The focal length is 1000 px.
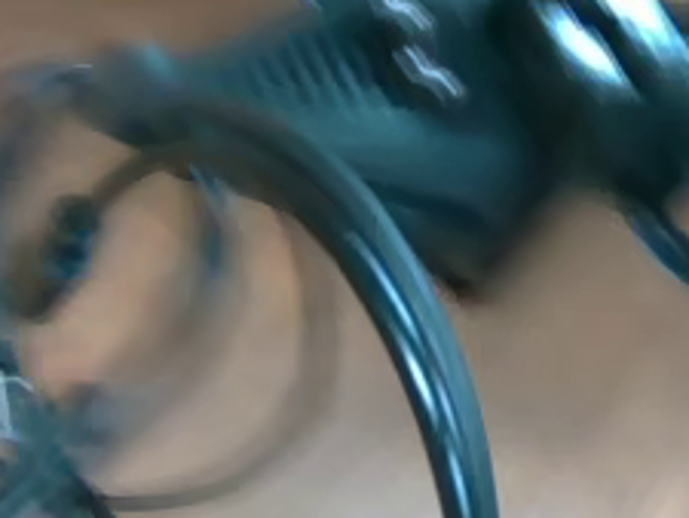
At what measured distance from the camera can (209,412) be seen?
0.483 m

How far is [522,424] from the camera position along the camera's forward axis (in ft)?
1.734

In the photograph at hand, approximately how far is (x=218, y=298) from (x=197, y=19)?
278 mm

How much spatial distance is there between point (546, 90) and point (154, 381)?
12.63 inches

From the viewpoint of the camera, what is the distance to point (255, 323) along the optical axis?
532 mm

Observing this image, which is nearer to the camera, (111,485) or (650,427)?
(111,485)

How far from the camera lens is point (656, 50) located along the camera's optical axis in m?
0.204

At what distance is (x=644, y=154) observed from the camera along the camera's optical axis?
237 mm

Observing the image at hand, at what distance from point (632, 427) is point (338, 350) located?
0.173m

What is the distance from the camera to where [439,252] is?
236 mm

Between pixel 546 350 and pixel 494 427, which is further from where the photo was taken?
pixel 546 350

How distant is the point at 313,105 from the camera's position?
8.82 inches

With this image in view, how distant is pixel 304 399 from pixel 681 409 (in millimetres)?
230

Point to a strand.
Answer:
[424, 350]

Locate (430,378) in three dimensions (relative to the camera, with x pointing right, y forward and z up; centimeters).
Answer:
(0.8, 9.4, -1.1)

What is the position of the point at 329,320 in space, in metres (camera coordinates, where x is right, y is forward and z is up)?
(-0.006, 0.549, -0.033)

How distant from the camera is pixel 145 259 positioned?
21.46 inches

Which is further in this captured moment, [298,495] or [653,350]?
[653,350]
